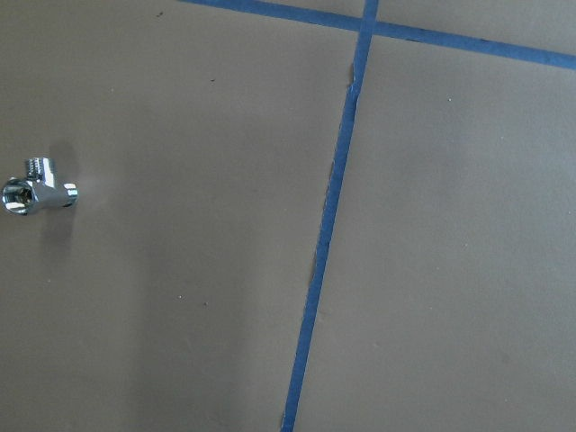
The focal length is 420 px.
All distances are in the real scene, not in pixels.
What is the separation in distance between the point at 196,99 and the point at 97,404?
0.266 meters

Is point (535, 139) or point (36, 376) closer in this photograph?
point (535, 139)

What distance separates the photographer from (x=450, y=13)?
311 mm

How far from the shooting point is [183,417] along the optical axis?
1.133 ft

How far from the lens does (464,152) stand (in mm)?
319

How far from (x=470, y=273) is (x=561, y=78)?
0.161 meters

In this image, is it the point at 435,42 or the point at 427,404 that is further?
the point at 427,404

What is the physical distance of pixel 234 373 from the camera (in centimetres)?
34.1

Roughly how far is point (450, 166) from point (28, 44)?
34.5 cm

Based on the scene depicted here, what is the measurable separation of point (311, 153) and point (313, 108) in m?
0.034

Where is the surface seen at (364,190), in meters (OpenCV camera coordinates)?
(0.058, -0.019, 0.325)

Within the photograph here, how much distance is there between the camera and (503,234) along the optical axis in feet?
1.057

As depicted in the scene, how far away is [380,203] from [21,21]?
0.318 meters

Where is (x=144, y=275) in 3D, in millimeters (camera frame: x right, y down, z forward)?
(-117, 50, 338)

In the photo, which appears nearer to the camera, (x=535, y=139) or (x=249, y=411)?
(x=535, y=139)

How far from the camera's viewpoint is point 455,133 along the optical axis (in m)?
0.318

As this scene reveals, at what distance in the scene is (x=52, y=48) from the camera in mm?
327

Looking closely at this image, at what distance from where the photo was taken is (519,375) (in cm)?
33.0

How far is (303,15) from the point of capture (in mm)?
316

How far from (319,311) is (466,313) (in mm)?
115

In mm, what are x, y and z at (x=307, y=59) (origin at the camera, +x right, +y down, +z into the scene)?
(14, -119, 319)
